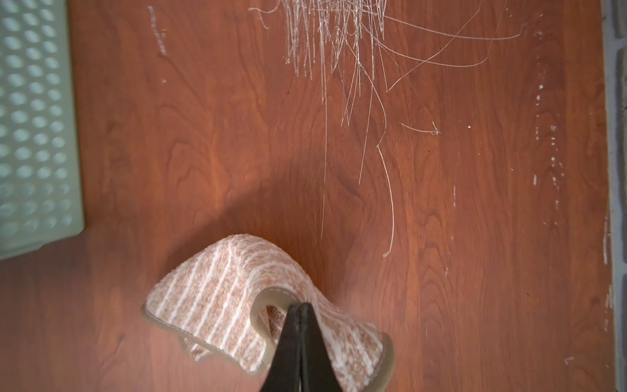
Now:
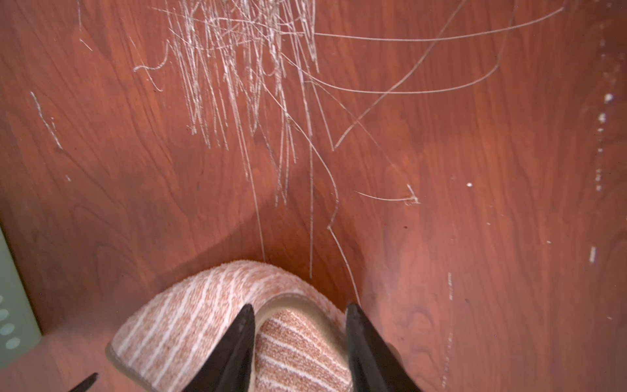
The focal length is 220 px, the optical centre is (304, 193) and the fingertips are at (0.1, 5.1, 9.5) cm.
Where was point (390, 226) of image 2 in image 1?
[419, 149]
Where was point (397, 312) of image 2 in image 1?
[418, 214]
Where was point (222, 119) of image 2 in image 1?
[312, 57]
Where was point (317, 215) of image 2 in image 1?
[370, 136]
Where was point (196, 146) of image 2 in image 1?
[287, 73]
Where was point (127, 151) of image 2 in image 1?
[227, 67]
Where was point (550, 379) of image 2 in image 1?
[512, 267]
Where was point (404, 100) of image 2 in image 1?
[434, 68]
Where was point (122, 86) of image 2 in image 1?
[236, 18]
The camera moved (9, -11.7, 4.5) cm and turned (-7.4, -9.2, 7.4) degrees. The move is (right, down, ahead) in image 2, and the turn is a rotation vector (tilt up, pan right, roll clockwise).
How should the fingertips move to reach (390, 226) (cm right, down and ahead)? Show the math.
Match in image 1: (419, 149)
Lens distortion: small
With the camera's turn undone = (419, 149) rotated by (7.4, 9.2, -7.4) degrees = (465, 93)
Disparity in y = 93 − 226 = -133 px
Pixels from centre = 93 − 193 = -100 px
Depth = (focal length × move down − pixels from centre × move ahead) / disparity = (220 × (-11.7) − (-100) × 4.5) / (-133) = (-2574 − (-450)) / (-133) = -2124 / (-133) = 16.0 cm
Right of the camera ≈ 6.2 cm
Down from the camera ≈ 2.2 cm
From the fingertips = (right, down, depth) − fingertips = (6.2, 2.2, 16.0) − (0.1, 5.1, 9.5) = (6.1, -2.9, 6.5) cm
Between the fingers? no
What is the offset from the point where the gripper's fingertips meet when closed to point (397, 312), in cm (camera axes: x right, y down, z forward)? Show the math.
Match in image 1: (418, 214)
Lens distortion: small
With the camera's turn undone = (418, 214) rotated by (7.4, 9.2, -7.4) degrees = (467, 167)
Disparity in y = 167 − 312 = -145 px
Pixels from centre = 167 − 193 = -26 px
Depth = (focal length × move down − pixels from centre × move ahead) / disparity = (220 × (-11.7) − (-26) × 4.5) / (-145) = (-2574 − (-117)) / (-145) = -2457 / (-145) = 16.9 cm
Right of the camera ≈ 7.2 cm
Down from the camera ≈ 8.6 cm
From the fingertips = (right, down, depth) − fingertips = (7.2, 8.6, 16.9) − (0.1, 5.1, 9.5) = (7.1, 3.5, 7.4) cm
Between the fingers? no
